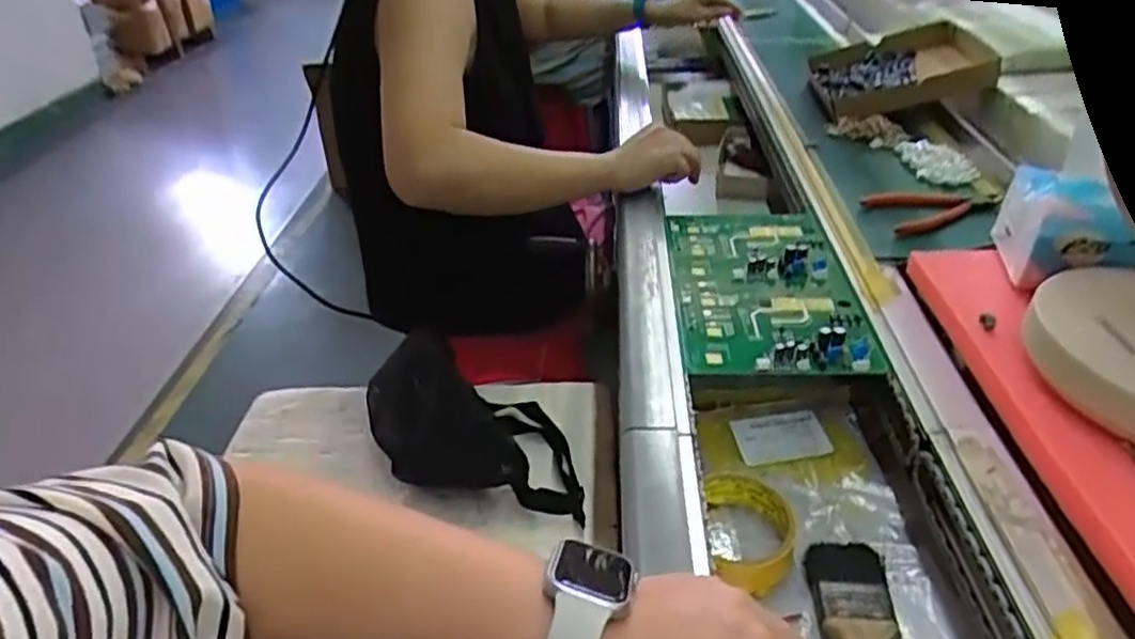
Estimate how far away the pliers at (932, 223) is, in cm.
80.0
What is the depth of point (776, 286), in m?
0.713
